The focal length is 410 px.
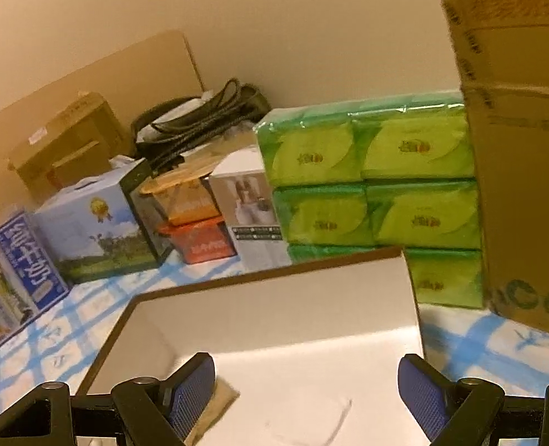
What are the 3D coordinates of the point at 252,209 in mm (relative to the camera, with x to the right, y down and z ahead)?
(-32, -20, 621)

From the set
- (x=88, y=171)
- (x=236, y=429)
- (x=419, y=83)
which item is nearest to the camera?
(x=236, y=429)

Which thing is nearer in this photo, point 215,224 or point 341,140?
point 341,140

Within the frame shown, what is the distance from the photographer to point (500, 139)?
32.6 centimetres

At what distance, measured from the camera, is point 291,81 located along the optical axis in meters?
1.366

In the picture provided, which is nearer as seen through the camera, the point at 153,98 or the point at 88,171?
the point at 88,171

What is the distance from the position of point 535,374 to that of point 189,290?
40.1 centimetres

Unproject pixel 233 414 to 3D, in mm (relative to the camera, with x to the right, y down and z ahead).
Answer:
(-49, 216, 437)

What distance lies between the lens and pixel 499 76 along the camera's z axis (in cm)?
29.4

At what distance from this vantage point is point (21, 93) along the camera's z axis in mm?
1387

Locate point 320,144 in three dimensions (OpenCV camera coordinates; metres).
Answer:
(0.053, -0.091, 0.476)

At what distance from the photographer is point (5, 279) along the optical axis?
2.558 ft

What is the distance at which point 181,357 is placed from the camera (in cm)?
54.9

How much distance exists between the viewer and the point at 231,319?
49.9cm

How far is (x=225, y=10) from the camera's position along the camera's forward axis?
1.427 meters

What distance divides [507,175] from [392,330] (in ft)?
0.749

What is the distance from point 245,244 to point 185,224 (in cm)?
15.3

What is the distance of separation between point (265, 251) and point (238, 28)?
3.602ft

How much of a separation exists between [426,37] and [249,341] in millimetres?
834

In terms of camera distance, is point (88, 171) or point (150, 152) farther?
point (150, 152)

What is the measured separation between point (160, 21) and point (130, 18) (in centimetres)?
14.4

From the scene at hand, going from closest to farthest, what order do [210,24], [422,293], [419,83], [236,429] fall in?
1. [236,429]
2. [422,293]
3. [419,83]
4. [210,24]

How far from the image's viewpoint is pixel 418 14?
2.908 ft
